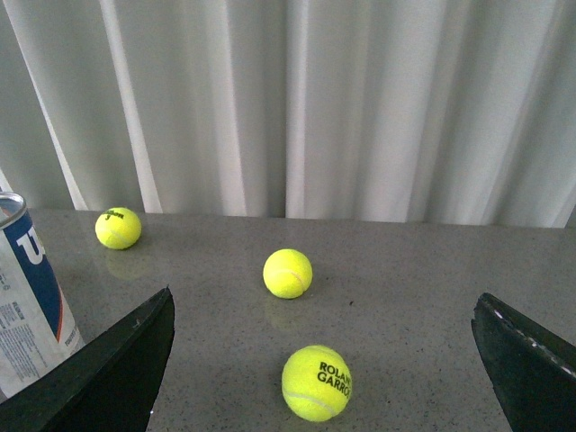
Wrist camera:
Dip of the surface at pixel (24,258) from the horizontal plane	89°
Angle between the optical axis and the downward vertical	62°
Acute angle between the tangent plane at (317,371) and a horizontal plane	16°
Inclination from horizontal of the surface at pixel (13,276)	88°
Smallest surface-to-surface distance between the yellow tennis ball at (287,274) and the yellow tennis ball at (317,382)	13 cm
